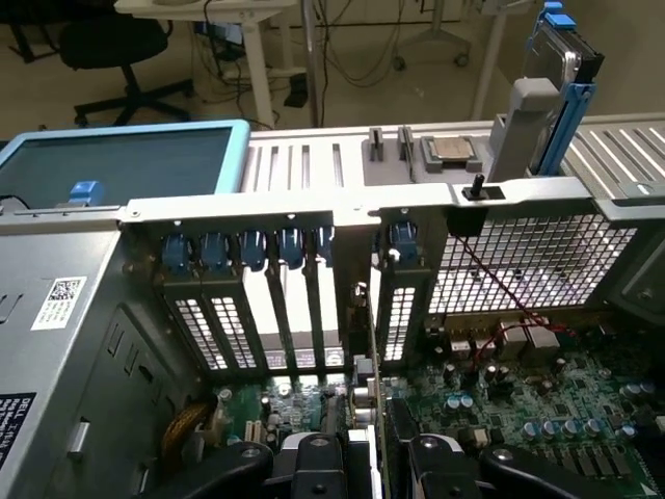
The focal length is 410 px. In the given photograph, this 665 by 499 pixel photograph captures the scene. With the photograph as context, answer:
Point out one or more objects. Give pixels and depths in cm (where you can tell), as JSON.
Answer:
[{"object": "slot covers", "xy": [224, 321], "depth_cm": 24.4}, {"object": "gpu", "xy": [372, 355]}]

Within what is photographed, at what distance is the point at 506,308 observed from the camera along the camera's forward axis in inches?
11.22

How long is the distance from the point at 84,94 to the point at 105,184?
8.616 ft

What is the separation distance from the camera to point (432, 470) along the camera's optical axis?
100 millimetres

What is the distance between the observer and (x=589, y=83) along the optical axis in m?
0.350

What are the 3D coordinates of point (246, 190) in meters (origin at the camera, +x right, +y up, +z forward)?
(-0.098, 0.073, 0.471)

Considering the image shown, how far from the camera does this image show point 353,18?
287.0 centimetres

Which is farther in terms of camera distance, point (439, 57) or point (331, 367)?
point (439, 57)

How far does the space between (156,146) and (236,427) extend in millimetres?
358

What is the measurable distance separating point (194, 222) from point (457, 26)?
3313 millimetres

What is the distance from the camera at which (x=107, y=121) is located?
231.6 cm

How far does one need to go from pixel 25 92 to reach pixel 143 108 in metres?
0.864

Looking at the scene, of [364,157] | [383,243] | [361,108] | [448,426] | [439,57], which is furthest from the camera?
[439,57]

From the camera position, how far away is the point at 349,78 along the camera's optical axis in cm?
248.8

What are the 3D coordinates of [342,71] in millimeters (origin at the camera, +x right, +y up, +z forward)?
(67, 1152, 2561)

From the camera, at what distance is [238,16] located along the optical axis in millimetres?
1372

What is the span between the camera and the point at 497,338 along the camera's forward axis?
0.297 metres

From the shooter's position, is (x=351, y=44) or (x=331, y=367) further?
(x=351, y=44)
